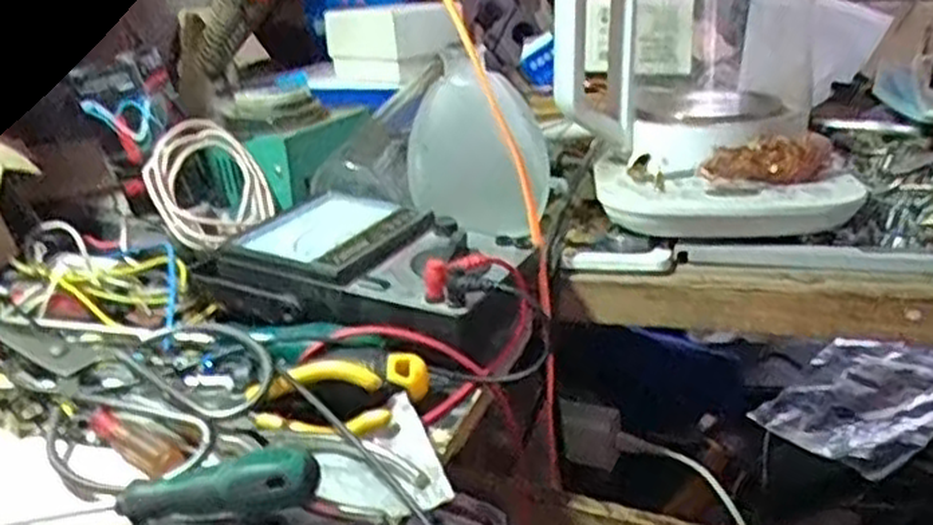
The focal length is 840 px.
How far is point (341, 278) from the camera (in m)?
0.473
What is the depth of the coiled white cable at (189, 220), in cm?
59.5
